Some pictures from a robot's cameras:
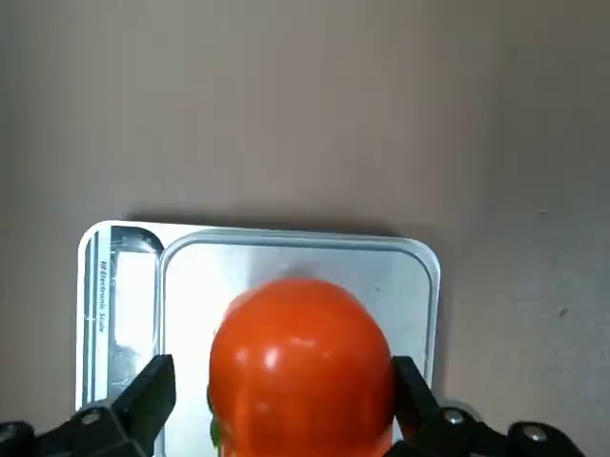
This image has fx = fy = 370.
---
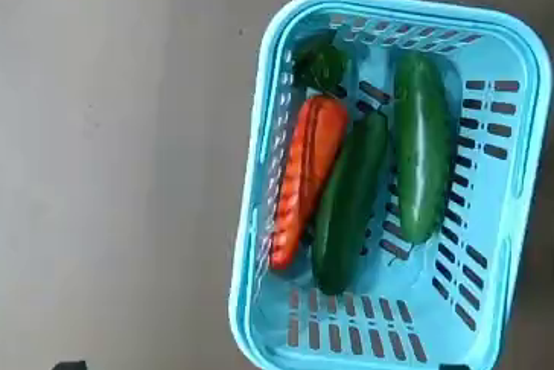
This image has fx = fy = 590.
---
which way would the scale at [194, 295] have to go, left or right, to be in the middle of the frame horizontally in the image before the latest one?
right

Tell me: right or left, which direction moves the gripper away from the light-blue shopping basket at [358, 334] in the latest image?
left

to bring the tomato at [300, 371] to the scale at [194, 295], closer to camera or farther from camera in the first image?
farther

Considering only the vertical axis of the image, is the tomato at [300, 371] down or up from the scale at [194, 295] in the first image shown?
down

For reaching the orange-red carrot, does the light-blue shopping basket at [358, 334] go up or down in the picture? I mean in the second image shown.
up

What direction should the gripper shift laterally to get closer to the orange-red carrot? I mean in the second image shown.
right

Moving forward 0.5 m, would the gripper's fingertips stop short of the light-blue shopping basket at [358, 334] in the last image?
no

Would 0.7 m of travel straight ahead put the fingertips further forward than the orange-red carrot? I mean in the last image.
yes

